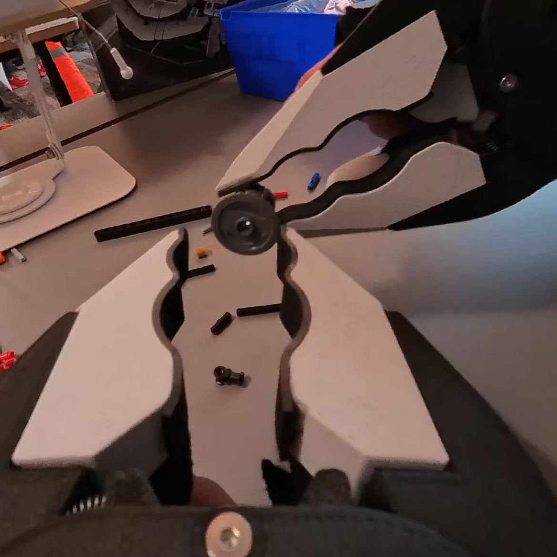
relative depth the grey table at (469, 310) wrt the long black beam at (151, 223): -8.0 centimetres.
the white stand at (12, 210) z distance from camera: 34.8 centimetres.
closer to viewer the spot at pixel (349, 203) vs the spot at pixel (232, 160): The spot at pixel (349, 203).
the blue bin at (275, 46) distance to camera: 44.5 centimetres.
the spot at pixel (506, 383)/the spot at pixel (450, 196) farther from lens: The spot at pixel (506, 383).
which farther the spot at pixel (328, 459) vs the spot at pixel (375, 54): The spot at pixel (375, 54).
